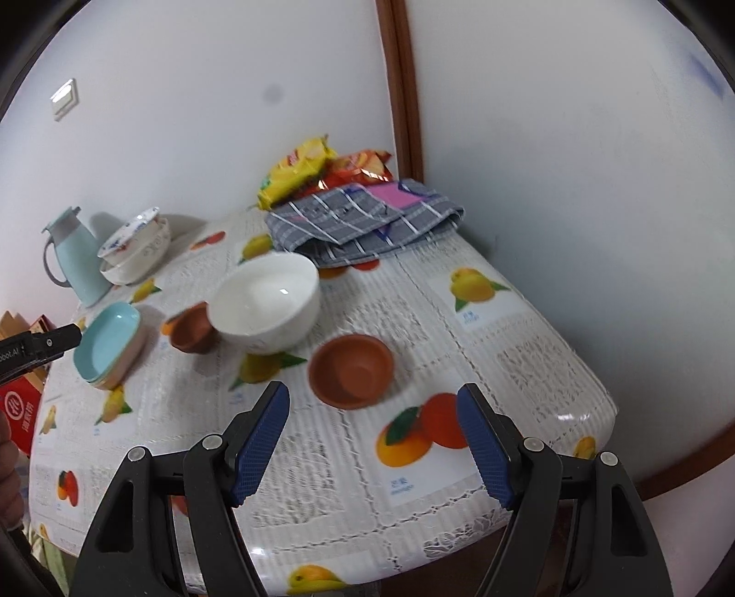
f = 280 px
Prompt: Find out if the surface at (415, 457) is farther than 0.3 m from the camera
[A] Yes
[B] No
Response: [B]

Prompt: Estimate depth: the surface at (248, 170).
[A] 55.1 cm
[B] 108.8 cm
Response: [A]

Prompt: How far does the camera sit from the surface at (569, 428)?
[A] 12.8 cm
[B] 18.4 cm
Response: [B]

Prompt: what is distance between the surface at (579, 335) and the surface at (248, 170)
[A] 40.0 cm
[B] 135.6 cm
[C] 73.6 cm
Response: [C]

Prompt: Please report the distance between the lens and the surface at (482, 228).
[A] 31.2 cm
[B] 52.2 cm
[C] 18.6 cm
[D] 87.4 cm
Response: [B]

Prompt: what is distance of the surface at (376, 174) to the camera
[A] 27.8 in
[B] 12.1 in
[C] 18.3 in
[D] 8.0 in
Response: [C]

